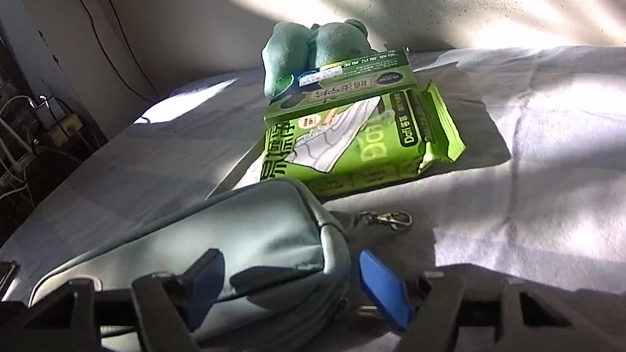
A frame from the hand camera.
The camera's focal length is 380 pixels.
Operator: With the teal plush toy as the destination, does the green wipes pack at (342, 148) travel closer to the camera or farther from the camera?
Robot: farther
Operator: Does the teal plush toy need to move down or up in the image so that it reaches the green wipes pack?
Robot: down
